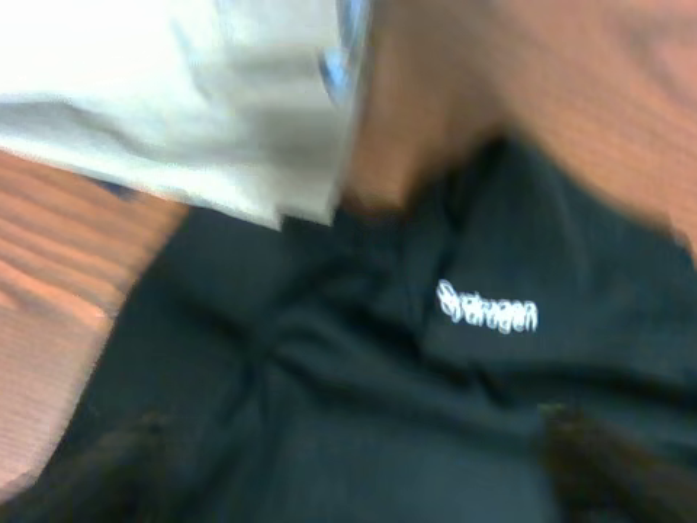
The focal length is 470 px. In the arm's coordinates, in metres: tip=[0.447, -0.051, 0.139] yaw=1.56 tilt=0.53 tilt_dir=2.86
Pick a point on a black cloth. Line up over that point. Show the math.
Black cloth: at (349, 355)
Where the gripper would land: (307, 344)
Offset right in the image ~ 0.021 m
Offset up in the image ~ -0.006 m
Image right, in the arm's axes = (cos(yaw), sin(yaw)) = (cos(1.56), sin(1.56)) = (0.011, 1.000)
Image up, in the arm's axes = (-sin(yaw), cos(yaw)) = (-1.000, 0.011)
Move = offset right * image right + offset up * image up = 0.021 * (0.011, 1.000) + (-0.006) * (-1.000, 0.011) = (0.006, 0.021) m
Target = tip + move = (0.447, -0.051) + (0.006, 0.021) = (0.453, -0.030) m
Distance to move = sqrt(0.006**2 + 0.021**2) = 0.022 m
Lined up before moving (within 0.02 m)? 0.022 >= 0.02, so no
